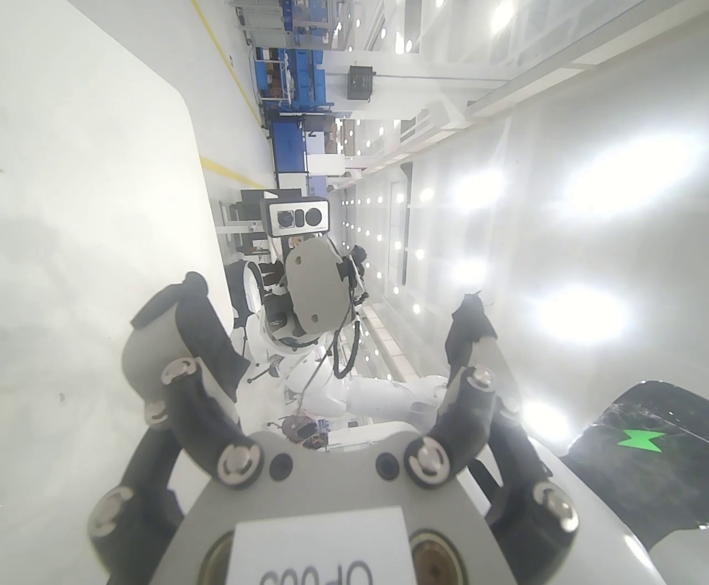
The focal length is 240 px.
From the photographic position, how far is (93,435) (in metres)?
0.268

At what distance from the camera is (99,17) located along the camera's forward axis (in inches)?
46.82

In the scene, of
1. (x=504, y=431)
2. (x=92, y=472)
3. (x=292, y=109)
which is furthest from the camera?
(x=292, y=109)

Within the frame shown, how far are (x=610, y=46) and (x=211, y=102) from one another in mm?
4822

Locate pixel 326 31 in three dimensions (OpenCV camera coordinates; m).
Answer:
(-0.248, -4.460, 4.249)

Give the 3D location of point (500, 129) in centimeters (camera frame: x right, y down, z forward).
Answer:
(288.6, -291.7, 446.9)

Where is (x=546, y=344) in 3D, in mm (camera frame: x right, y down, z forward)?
(3310, 871, 3979)

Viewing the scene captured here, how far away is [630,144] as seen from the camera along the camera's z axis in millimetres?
3093

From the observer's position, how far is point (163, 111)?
46.3cm

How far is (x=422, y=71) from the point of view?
4.689m

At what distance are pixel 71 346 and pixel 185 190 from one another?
0.384m

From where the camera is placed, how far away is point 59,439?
233 mm

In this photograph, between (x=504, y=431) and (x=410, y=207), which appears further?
(x=410, y=207)

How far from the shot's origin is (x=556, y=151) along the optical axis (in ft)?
12.302

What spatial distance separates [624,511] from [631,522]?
1.5 centimetres

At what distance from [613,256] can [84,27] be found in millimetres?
4919

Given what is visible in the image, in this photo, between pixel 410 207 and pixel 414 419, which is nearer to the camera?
pixel 414 419

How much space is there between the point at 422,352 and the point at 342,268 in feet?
21.701

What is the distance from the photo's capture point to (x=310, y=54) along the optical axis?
453.1 cm

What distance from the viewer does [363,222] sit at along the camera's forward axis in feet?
23.187

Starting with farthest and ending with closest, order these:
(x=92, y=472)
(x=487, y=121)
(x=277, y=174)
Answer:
(x=277, y=174) > (x=487, y=121) > (x=92, y=472)

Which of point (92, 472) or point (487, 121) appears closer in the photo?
point (92, 472)

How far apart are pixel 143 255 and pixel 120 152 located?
14.4cm
